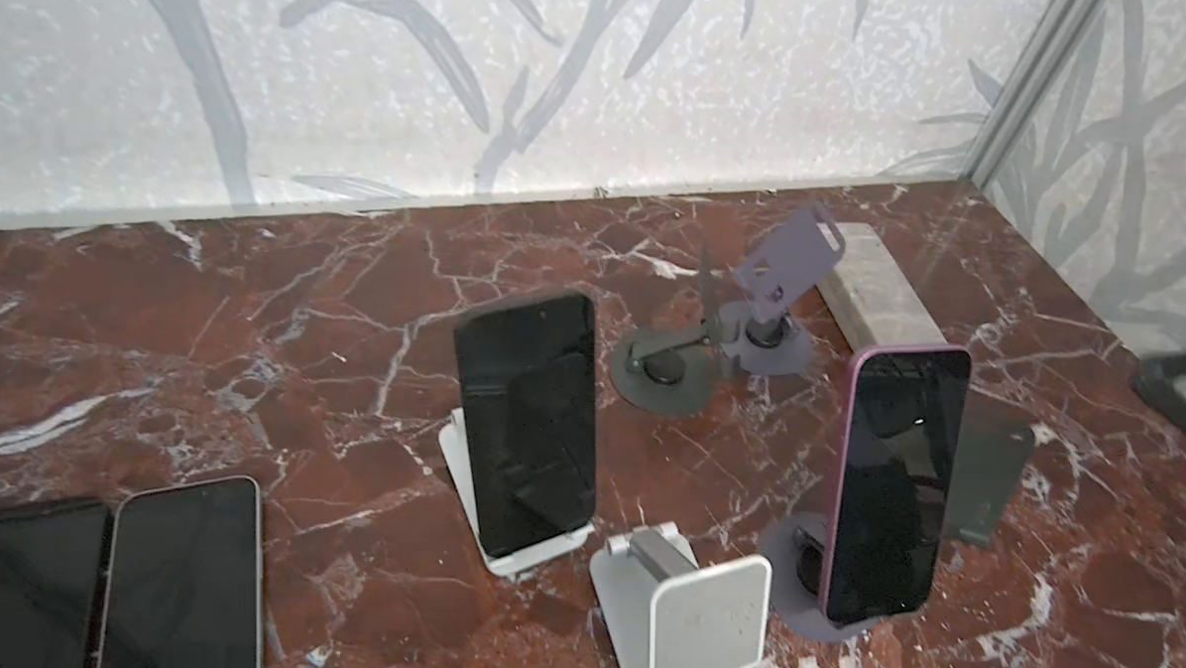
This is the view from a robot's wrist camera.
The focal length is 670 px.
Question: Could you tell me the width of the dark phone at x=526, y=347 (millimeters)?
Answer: 70 millimeters

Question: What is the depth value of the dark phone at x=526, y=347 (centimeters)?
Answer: 33 centimeters

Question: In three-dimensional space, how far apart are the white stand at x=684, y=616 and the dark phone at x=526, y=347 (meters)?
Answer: 0.14 meters

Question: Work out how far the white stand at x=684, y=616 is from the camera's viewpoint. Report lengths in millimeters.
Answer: 318 millimeters

